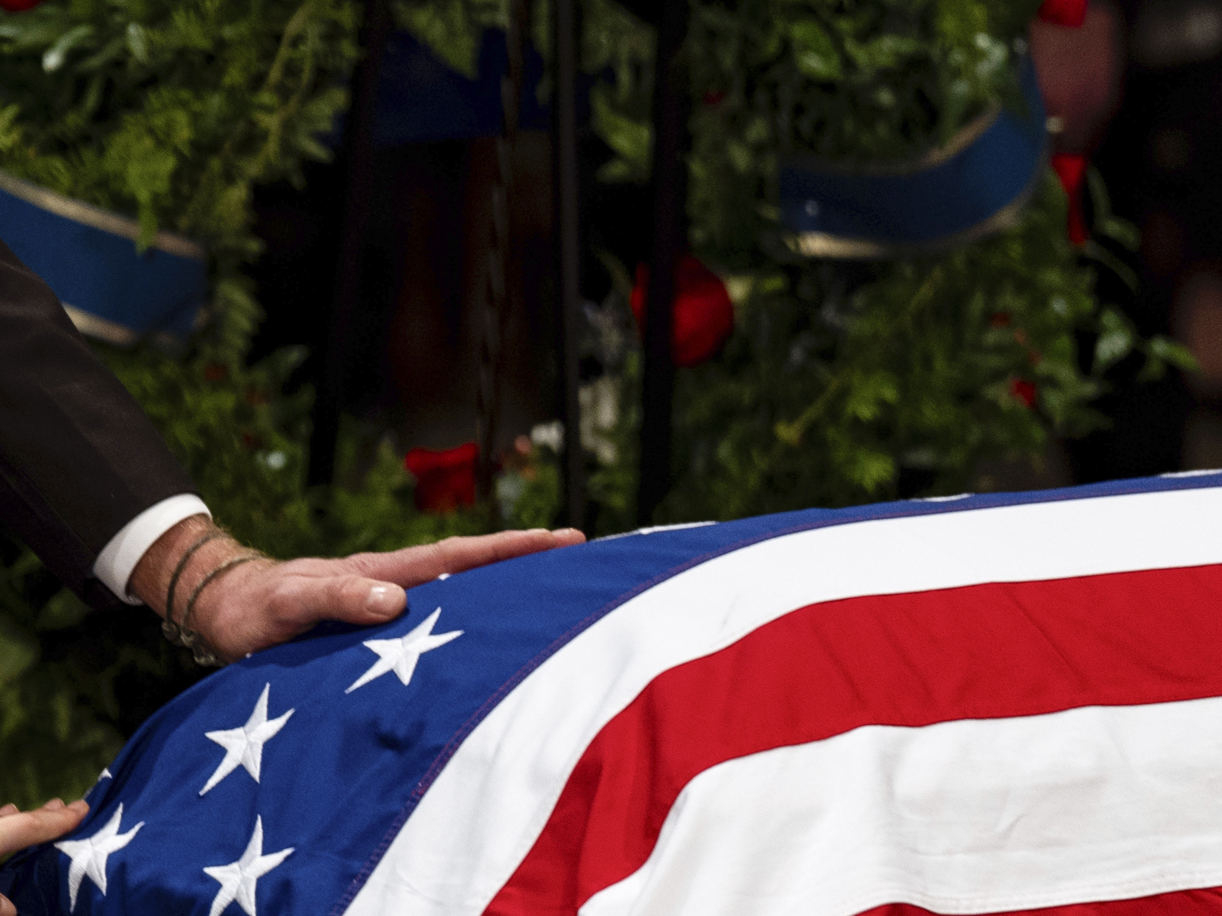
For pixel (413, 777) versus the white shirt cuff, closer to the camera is pixel (413, 777).
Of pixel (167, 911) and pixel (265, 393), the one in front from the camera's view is pixel (167, 911).
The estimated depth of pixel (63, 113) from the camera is 1.56 meters.
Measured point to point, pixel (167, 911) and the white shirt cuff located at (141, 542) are 0.28 meters apart.
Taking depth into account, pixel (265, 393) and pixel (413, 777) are 0.76 meters apart.
